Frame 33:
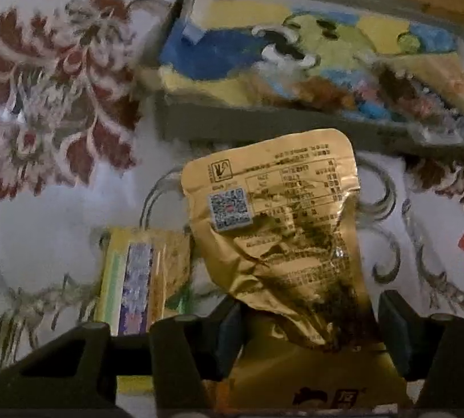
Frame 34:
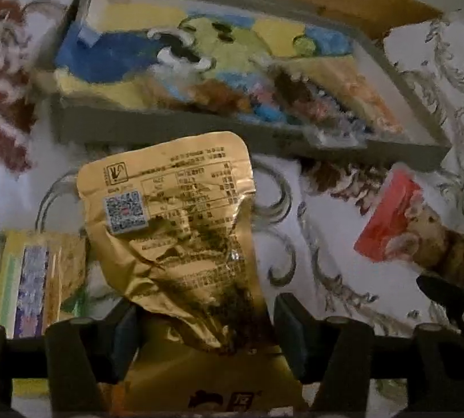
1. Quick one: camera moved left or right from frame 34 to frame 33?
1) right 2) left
2) left
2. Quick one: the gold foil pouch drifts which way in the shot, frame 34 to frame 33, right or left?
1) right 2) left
1) right
